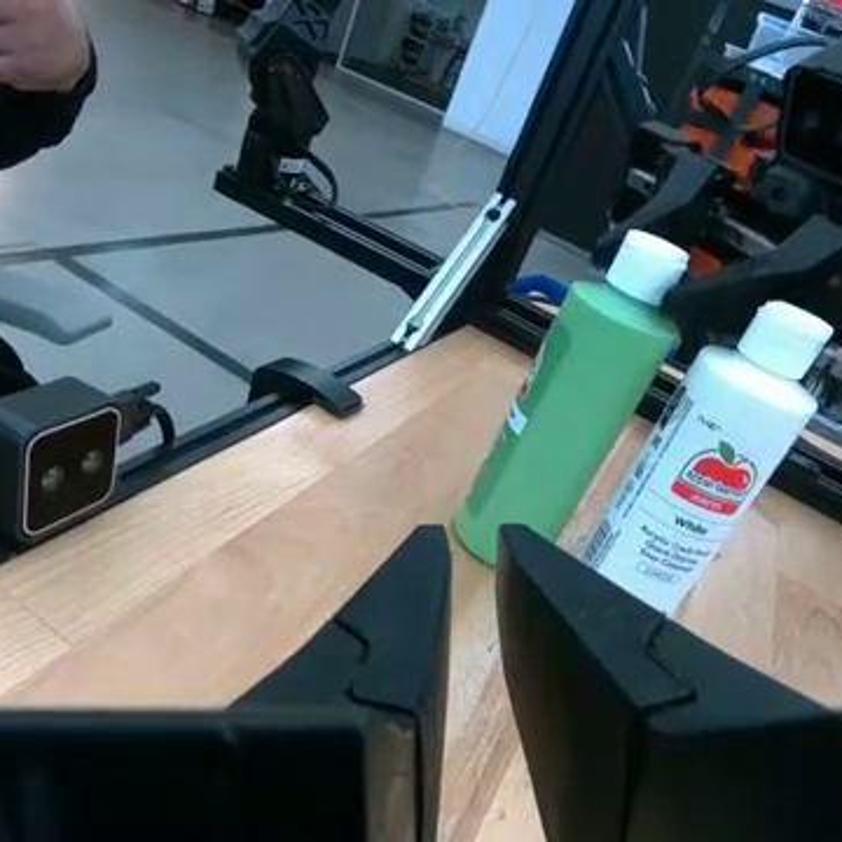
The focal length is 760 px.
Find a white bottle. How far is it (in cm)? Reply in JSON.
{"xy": [742, 408], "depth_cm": 28.1}
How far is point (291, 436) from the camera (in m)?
0.401
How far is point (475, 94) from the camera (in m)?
4.744
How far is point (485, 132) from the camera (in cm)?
478.4
